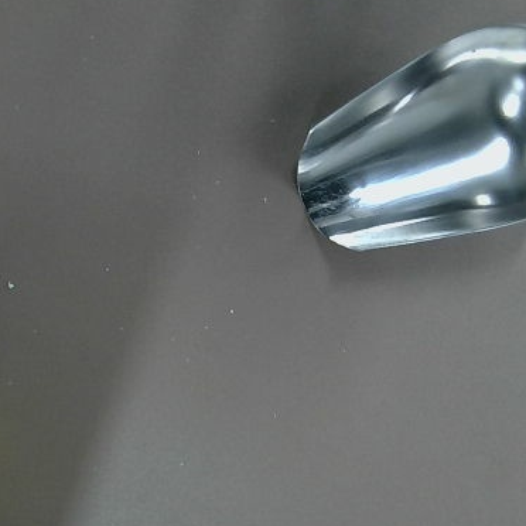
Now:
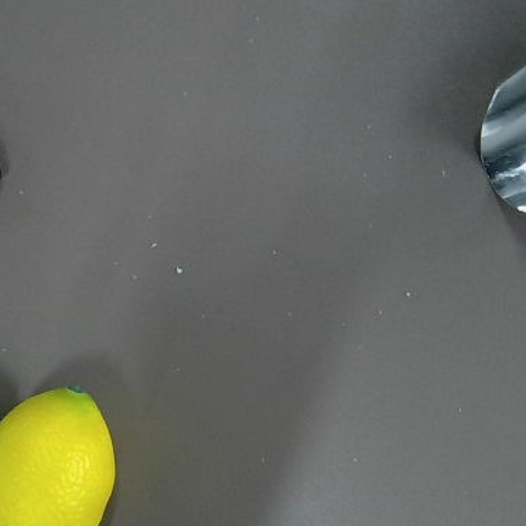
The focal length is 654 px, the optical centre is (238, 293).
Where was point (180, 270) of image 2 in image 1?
[11, 285]
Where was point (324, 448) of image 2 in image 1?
[153, 456]
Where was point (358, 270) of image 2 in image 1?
[186, 289]
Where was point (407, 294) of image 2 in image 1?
[231, 312]
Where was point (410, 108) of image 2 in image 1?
[237, 137]
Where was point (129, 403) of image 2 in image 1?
out of view
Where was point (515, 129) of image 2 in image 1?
[328, 163]
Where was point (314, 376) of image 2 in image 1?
[144, 389]
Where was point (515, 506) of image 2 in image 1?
[320, 500]
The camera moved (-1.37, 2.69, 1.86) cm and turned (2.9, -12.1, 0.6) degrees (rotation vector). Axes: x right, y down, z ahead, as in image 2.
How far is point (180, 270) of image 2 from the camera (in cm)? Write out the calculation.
Match in image 1: (11, 285)
Lens distortion: small
Corrected for the turn = (11, 285) rotated by (-2.9, 12.1, -0.6) degrees = (157, 319)
Parallax in y = 319 − 270 = 49 px
Pixels from centre = 319 − 293 = 26 px
Depth = (focal length × move down − pixels from centre × move ahead) ÷ parallax = (654 × 2.69 − 26 × 1.86) ÷ 49 = (1759.26 − 48.36) ÷ 49 = 1710.9 ÷ 49 = 34.9 cm
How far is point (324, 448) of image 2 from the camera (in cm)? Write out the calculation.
Match in image 1: (153, 456)
Lens distortion: small
Corrected for the turn = (153, 456) rotated by (-2.9, 12.1, -0.6) degrees = (293, 491)
Parallax in y = 491 − 448 = 43 px
Pixels from centre = 491 − 293 = 198 px
Depth = (focal length × move down − pixels from centre × move ahead) ÷ parallax = (654 × 2.69 − 198 × 1.86) ÷ 43 = (1759.26 − 368.28) ÷ 43 = 1390.98 ÷ 43 = 32.3 cm
